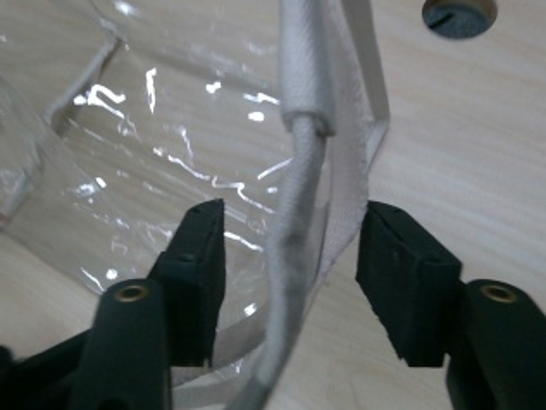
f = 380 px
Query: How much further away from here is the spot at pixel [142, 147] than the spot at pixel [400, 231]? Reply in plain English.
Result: Around 0.204 m deeper.
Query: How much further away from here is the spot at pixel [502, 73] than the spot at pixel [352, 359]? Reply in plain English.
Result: Around 0.033 m deeper.
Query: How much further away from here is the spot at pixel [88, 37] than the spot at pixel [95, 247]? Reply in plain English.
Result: Around 0.061 m deeper.
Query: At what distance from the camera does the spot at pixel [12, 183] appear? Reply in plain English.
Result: The camera is 0.303 m from the spot at pixel [12, 183].
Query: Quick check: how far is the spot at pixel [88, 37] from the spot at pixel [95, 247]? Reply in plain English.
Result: About 0.198 m, straight-line.
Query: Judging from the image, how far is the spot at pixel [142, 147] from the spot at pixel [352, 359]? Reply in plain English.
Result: About 0.213 m, straight-line.
